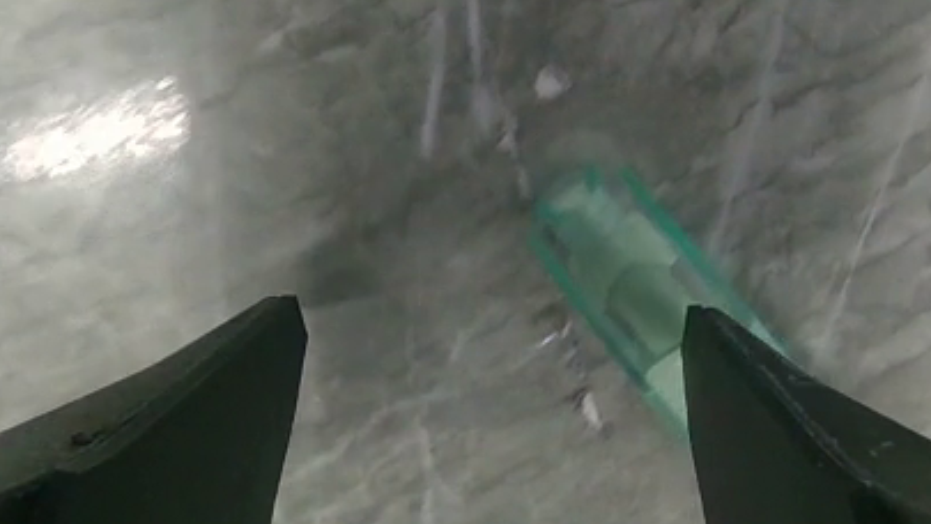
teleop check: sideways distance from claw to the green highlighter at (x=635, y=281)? 2.4 cm to the right
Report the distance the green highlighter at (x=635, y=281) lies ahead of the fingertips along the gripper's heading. about 0.7 cm
